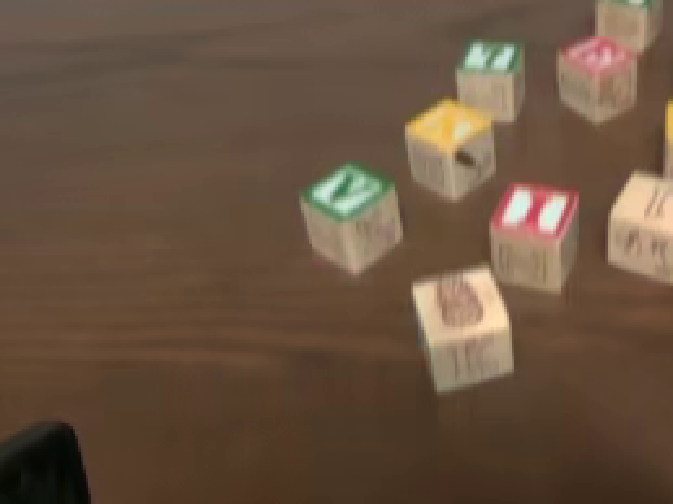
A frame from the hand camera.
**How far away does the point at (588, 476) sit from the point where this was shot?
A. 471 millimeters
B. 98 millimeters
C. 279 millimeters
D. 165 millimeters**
C

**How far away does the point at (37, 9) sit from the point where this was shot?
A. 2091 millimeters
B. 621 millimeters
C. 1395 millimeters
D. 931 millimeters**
B

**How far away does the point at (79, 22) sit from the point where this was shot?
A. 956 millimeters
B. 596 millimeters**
B

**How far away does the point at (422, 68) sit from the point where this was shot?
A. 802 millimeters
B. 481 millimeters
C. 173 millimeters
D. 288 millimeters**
B

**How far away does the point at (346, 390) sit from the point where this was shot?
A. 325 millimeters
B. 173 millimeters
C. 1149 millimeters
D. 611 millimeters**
A

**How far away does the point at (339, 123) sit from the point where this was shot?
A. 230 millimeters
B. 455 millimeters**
B

